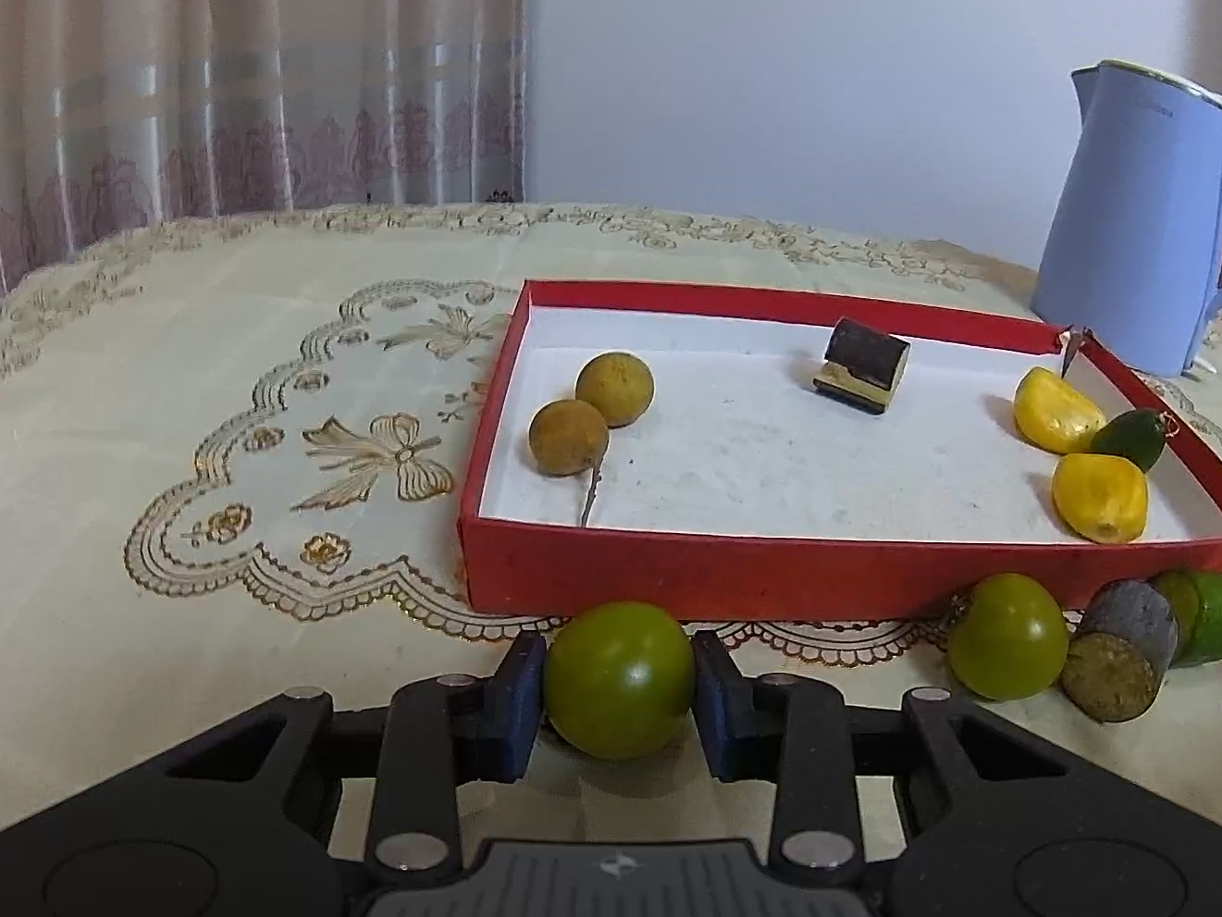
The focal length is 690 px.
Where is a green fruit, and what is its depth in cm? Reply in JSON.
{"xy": [620, 665], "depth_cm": 13.0}
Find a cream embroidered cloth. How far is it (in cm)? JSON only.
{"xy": [167, 494], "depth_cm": 22.4}
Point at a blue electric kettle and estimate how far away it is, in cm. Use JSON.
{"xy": [1133, 252], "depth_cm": 38.4}
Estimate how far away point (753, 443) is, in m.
0.269
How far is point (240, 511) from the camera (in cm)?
22.0
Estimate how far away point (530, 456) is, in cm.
25.4
